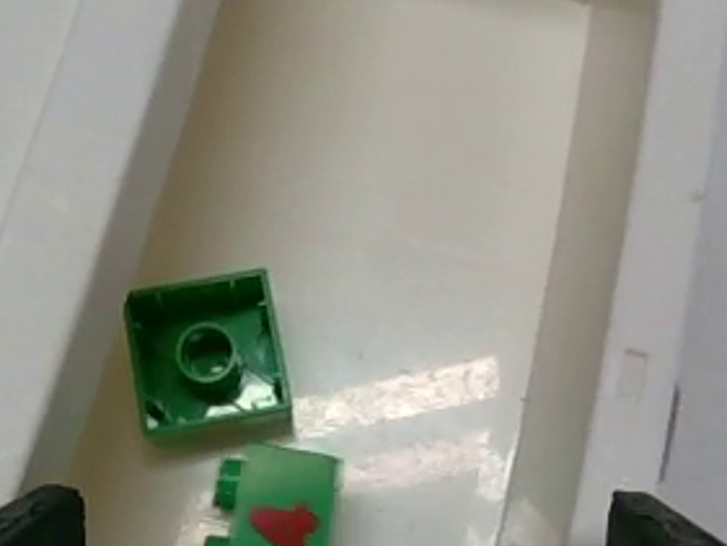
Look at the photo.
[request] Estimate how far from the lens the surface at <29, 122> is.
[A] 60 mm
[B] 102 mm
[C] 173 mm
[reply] [C] 173 mm
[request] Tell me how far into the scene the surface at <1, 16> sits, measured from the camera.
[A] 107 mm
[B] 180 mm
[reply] [B] 180 mm
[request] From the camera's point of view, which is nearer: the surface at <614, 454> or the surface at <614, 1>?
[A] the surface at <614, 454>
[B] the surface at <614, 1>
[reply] [A] the surface at <614, 454>
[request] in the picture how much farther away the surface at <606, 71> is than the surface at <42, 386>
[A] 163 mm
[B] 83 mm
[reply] [B] 83 mm
